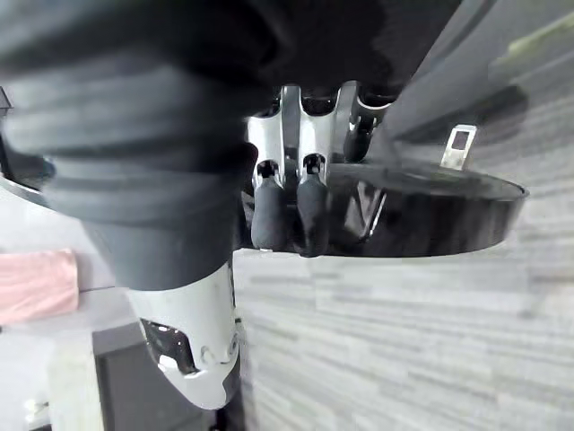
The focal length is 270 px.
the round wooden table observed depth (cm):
Can't see any round wooden table.
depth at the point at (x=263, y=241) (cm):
8.9
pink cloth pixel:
(x=35, y=283)
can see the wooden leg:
No.
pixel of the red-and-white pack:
Red-and-white pack not visible.
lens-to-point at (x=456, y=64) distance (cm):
44.8
